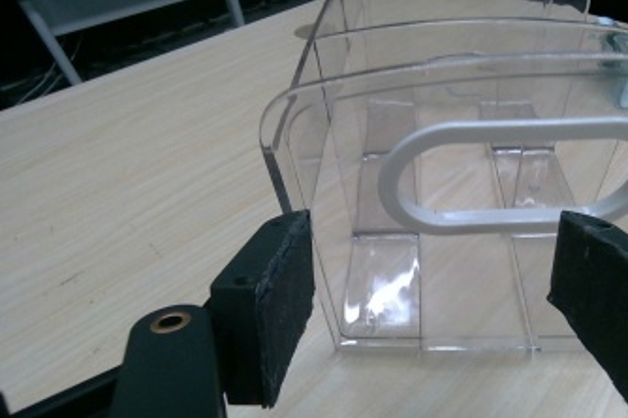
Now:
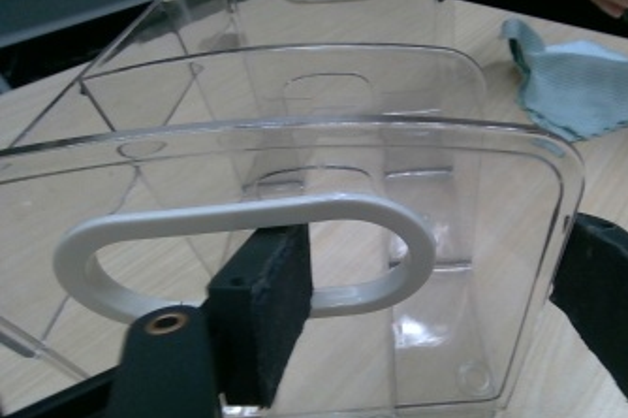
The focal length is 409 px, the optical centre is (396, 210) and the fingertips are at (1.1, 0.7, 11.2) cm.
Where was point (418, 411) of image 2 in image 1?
[554, 346]
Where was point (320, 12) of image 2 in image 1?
[447, 4]
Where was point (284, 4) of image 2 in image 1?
out of view
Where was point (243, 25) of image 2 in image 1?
[370, 10]
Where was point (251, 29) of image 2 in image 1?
[375, 13]
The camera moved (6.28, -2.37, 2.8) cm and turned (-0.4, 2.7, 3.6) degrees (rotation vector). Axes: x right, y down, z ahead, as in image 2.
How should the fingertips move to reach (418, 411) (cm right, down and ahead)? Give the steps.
Match in image 1: (554, 346)
Lens distortion: small
Without the rotation = (554, 346) rotated by (0.4, -2.7, -3.6) degrees = (540, 331)
Disparity in x = 540 - 418 = 122 px
Pixels from centre = 540 - 396 = 144 px
Depth = (focal length * move right - pixels from centre * move ahead) / disparity = (409 * 6.28 - 144 * 2.8) / 122 = (2568.52 - 403.2) / 122 = 2165.32 / 122 = 17.7 cm
Right of the camera = (x - centre x) * depth / focal length = (418 - 396) * 17.7 / 409 = 1.0 cm
Down from the camera = (y - centre y) * depth / focal length = (411 - 210) * 17.7 / 409 = 8.7 cm
From the fingertips = (right, down, depth) - fingertips = (1.0, 8.7, 17.7) - (1.1, 0.7, 11.2) = (-0.1, 8.0, 6.5) cm
Would closing now pinch that exact spot? no
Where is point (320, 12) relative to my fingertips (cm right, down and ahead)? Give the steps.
Match in image 1: (447, 4)
Lens distortion: small
Without the rotation = (447, 4) rotated by (0.4, -2.7, -3.6) degrees = (415, -1)
Disparity in x = 415 - 320 = 95 px
Pixels from centre = 415 - 396 = 19 px
Depth = (focal length * move right - pixels from centre * move ahead) / disparity = (409 * 6.28 - 19 * 2.8) / 95 = (2568.52 - 53.2) / 95 = 2515.32 / 95 = 26.5 cm
Right of the camera = (x - centre x) * depth / focal length = (320 - 396) * 26.5 / 409 = -4.9 cm
Down from the camera = (y - centre y) * depth / focal length = (12 - 210) * 26.5 / 409 = -12.8 cm
From the fingertips = (right, down, depth) - fingertips = (-4.9, -12.8, 26.5) - (1.1, 0.7, 11.2) = (-6.0, -13.5, 15.3) cm
Would closing now pinch that exact spot? no
